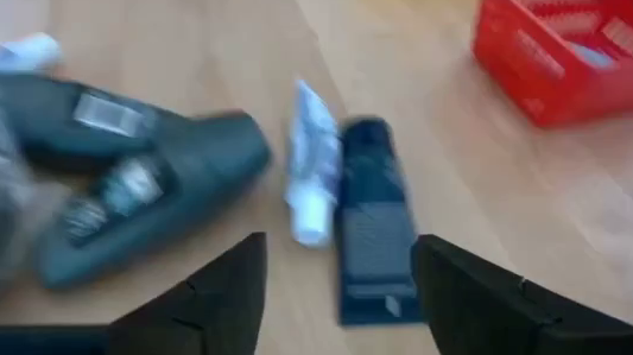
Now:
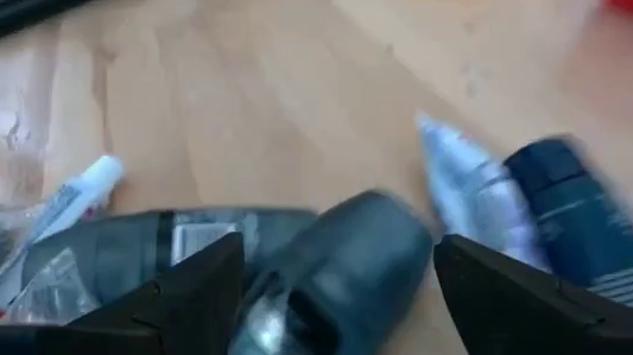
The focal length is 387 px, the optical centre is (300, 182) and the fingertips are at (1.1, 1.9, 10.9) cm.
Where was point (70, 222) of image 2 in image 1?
[16, 71]
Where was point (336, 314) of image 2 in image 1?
[186, 179]
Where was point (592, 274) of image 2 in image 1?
[361, 200]
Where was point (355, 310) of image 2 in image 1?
[203, 183]
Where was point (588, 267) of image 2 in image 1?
[361, 197]
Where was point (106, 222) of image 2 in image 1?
[41, 79]
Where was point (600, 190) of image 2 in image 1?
[388, 156]
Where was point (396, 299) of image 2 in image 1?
[232, 186]
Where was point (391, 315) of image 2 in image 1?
[222, 195]
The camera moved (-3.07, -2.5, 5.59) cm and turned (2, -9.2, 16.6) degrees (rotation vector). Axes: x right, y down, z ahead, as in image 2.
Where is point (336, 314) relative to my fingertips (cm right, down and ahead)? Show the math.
Match in image 1: (186, 179)
Lens distortion: small
Corrected for the turn = (186, 179) rotated by (-2, 9.2, -16.6) degrees = (256, 215)
Shift in y = 215 − 314 = -99 px
Pixels from centre = 215 − 182 = 33 px
Depth = (focal length × move down − pixels from centre × move ahead) ÷ shift = (387 × (-2.5) − 33 × 5.59) ÷ (-99) = (-967.5 − 184.47) ÷ (-99) = -1151.97 ÷ (-99) = 11.6 cm
Right of the camera = (x − centre x) × depth ÷ focal length = (336 − 300) × 11.6 ÷ 387 = 1.1 cm
Down from the camera = (y − centre y) × depth ÷ focal length = (314 − 182) × 11.6 ÷ 387 = 4.0 cm
Offset = (right, down, depth) − fingertips = (1.1, 4.0, 11.6) − (1.1, 1.9, 10.9) = (0.0, 2.1, 0.7) cm
Between the fingers? no
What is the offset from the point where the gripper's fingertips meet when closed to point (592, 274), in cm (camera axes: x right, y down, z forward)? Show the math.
Match in image 1: (361, 200)
Lens distortion: small
Corrected for the turn = (361, 200) rotated by (-2, 9.2, -16.6) degrees = (431, 186)
Shift in x = 431 − 592 = -161 px
Pixels from centre = 431 − 300 = 131 px
Depth = (focal length × move right − pixels from centre × move ahead) ÷ shift = (387 × (-3.07) − 131 × 5.59) ÷ (-161) = (-1188.09 − 732.29) ÷ (-161) = -1920.38 ÷ (-161) = 11.9 cm
Right of the camera = (x − centre x) × depth ÷ focal length = (592 − 300) × 11.9 ÷ 387 = 9.0 cm
Down from the camera = (y − centre y) × depth ÷ focal length = (274 − 182) × 11.9 ÷ 387 = 2.8 cm
Offset = (right, down, depth) − fingertips = (9.0, 2.8, 11.9) − (1.1, 1.9, 10.9) = (7.9, 0.9, 1.0) cm
Between the fingers? no
